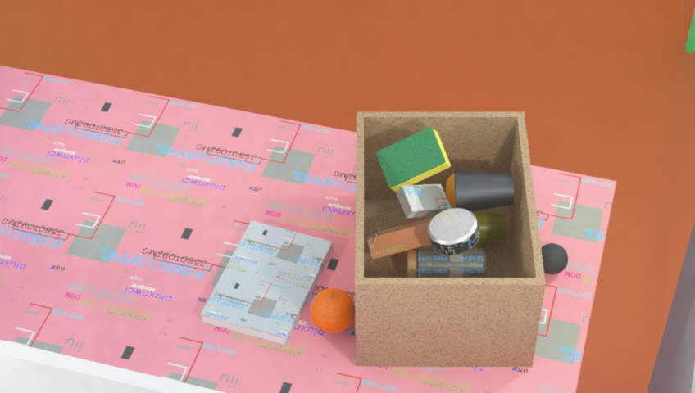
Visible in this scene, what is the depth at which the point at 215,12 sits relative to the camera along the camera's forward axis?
397.0 centimetres

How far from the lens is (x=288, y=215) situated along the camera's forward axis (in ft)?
7.90

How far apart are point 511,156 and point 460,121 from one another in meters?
0.13

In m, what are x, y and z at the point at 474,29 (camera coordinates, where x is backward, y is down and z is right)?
(-3.902, -0.514, 0.388)

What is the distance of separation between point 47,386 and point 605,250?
1.93 meters

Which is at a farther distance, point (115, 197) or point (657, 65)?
point (657, 65)

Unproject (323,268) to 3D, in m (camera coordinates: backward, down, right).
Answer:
(-2.317, 0.131, -0.044)

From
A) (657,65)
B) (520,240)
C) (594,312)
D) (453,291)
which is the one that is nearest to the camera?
(453,291)

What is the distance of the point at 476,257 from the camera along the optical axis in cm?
225.0

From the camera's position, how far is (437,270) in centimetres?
224.8

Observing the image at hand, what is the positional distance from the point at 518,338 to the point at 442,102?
164.8cm

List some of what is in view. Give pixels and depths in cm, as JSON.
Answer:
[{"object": "cup", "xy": [483, 190], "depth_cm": 218.0}, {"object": "ball", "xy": [554, 258], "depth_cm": 226.3}]

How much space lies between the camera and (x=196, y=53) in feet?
12.58

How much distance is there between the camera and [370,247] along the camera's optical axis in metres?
2.24

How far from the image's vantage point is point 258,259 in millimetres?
2307

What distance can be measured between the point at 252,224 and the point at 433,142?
0.40m

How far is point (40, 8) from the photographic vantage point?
399.4 centimetres

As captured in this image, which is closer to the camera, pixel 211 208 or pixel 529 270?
pixel 529 270
